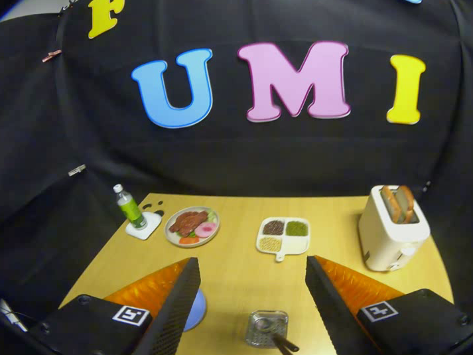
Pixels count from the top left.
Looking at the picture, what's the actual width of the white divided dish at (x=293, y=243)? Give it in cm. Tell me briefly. Approximately 16.3 cm.
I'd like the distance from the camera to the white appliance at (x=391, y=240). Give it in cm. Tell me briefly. 38.7 cm or so.
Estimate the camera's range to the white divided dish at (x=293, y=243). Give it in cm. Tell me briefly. It's about 60.8 cm away.
